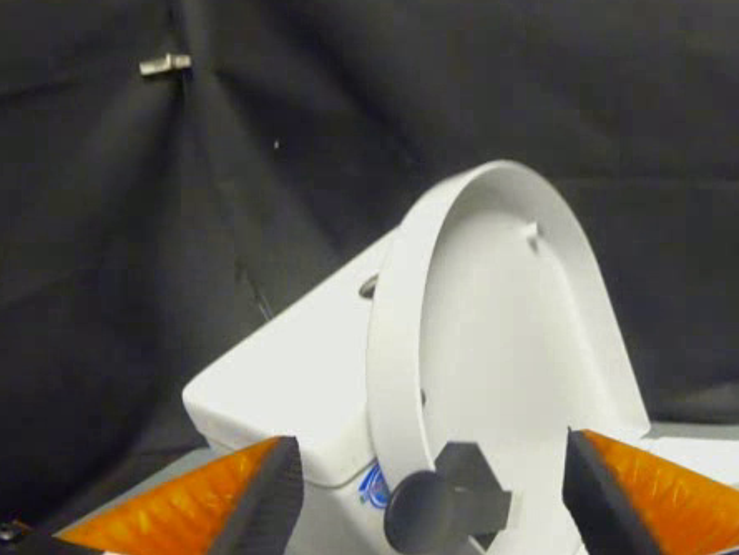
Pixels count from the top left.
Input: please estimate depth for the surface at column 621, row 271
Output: I'd say 34.2 inches.
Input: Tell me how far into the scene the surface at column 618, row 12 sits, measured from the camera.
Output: 25.7 inches from the camera.
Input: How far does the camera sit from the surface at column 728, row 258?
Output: Roughly 29.8 inches.
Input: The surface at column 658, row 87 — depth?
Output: Maybe 26.8 inches.
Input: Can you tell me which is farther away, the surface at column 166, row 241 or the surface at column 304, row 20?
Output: The farther one is the surface at column 166, row 241.
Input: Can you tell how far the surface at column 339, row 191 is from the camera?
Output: About 42.7 inches.
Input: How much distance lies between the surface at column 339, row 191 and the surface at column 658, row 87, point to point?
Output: approx 25.4 inches
